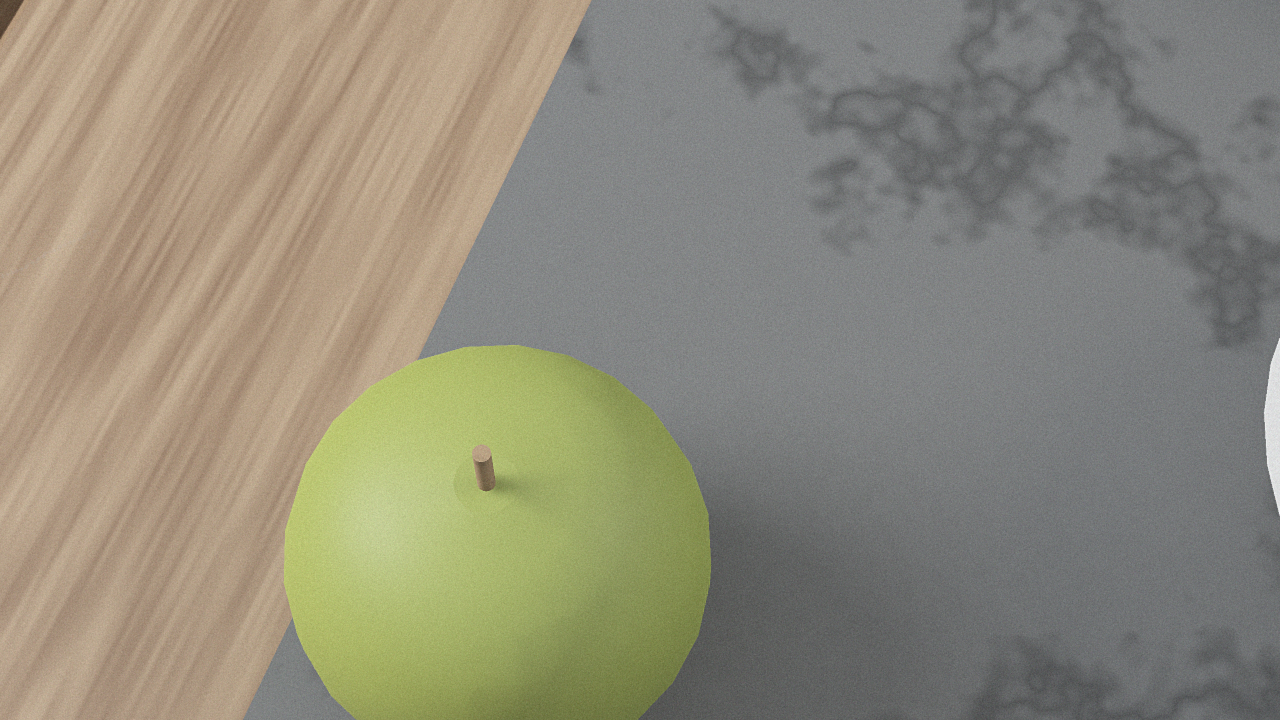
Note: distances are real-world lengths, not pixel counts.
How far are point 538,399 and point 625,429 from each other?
13 mm

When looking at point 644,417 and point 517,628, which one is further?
point 644,417

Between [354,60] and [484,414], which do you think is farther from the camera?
[354,60]

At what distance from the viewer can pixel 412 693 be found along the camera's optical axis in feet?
1.03

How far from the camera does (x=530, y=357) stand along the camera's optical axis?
0.33 m

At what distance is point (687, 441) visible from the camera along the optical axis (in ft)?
1.24

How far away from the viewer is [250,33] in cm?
41.2

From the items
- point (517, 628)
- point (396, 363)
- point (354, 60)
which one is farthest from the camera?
point (354, 60)

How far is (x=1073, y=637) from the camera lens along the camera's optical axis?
1.191 feet

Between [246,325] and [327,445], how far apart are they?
6.6 centimetres

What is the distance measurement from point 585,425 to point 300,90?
116 millimetres

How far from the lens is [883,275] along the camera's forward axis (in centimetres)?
39.0

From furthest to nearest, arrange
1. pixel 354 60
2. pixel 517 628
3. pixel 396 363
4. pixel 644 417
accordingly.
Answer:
1. pixel 354 60
2. pixel 396 363
3. pixel 644 417
4. pixel 517 628

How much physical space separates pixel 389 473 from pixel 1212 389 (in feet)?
0.47

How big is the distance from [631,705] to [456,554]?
35 mm

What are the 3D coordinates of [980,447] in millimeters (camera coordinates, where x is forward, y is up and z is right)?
(377, -14, 55)

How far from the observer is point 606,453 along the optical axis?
319 millimetres

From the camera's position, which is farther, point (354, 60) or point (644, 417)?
point (354, 60)

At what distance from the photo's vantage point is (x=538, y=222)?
15.55 inches

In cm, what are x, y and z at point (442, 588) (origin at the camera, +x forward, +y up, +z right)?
(31.0, -3.0, -2.6)

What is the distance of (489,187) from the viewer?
0.40 meters

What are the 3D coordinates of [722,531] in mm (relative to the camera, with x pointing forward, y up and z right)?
(371, -27, 13)

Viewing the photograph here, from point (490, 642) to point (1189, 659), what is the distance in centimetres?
11.8
